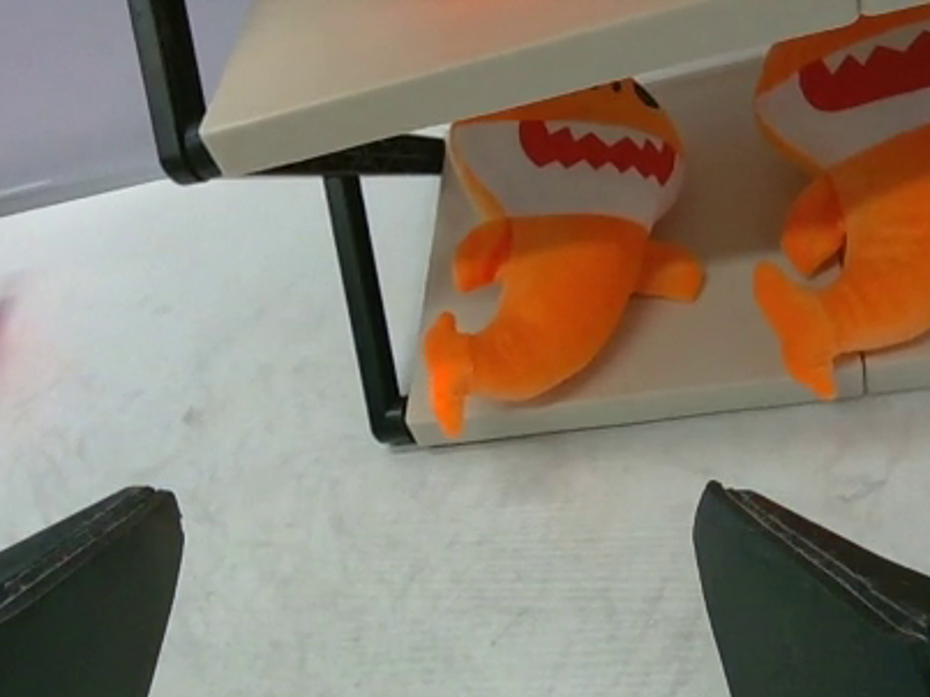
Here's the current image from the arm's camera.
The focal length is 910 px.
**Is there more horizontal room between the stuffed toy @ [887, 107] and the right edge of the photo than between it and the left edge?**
No.

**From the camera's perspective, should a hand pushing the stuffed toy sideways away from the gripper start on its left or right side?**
Left.

